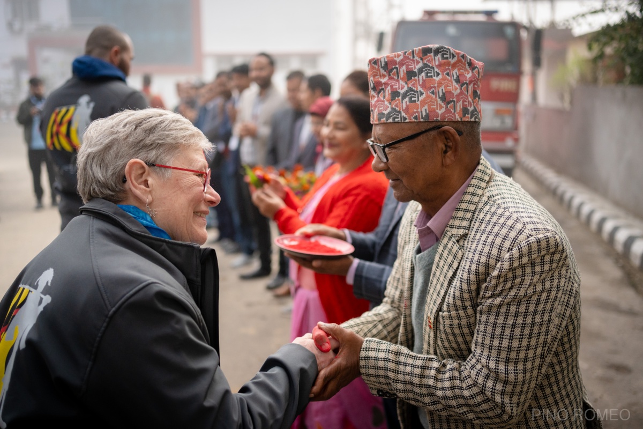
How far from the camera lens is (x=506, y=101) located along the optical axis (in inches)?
392

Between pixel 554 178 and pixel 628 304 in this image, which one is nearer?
pixel 628 304

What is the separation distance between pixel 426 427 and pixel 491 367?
0.47m

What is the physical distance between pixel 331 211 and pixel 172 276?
1560mm

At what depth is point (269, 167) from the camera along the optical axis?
4.72 m

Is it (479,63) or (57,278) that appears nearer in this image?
(57,278)

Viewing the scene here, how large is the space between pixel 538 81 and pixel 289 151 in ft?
58.4

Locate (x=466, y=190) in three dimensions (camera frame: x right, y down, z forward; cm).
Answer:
(45, -7, 163)

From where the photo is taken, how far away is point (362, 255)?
2686 millimetres

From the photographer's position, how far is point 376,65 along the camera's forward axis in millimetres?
1743

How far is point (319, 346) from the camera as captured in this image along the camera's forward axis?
68.3 inches

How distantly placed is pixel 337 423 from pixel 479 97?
165 cm

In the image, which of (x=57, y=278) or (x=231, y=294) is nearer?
(x=57, y=278)

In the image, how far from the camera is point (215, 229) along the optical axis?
335 inches

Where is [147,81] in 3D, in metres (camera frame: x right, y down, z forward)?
(-3.95, -3.02, 11.95)

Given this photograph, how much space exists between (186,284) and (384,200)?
1480 millimetres

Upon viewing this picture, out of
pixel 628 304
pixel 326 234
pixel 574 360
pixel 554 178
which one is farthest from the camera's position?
pixel 554 178

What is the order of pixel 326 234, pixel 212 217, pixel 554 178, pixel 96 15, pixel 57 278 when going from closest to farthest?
pixel 57 278, pixel 326 234, pixel 212 217, pixel 554 178, pixel 96 15

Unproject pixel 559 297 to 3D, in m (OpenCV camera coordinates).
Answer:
(0.64, 0.22, 1.42)

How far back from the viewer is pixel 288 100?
21.0 feet

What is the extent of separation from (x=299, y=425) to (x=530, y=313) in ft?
5.11

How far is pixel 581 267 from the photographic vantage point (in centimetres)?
608

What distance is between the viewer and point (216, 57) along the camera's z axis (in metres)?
29.0
